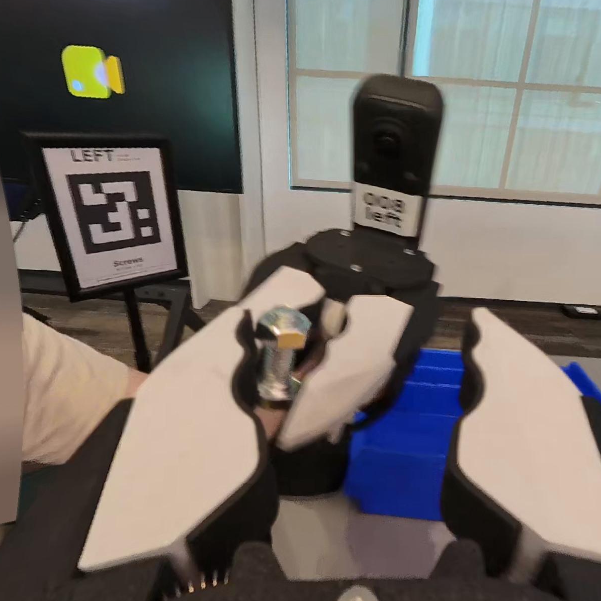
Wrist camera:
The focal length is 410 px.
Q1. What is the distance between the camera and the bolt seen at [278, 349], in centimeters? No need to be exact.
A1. Roughly 14cm.

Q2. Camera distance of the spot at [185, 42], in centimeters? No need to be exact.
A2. 134cm.

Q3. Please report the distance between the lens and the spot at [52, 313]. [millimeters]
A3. I'd say 2832mm.

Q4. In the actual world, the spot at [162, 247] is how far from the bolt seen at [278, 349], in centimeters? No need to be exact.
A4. Looks like 90cm.

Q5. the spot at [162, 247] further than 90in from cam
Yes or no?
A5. no

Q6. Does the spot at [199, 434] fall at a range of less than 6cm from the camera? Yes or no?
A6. no

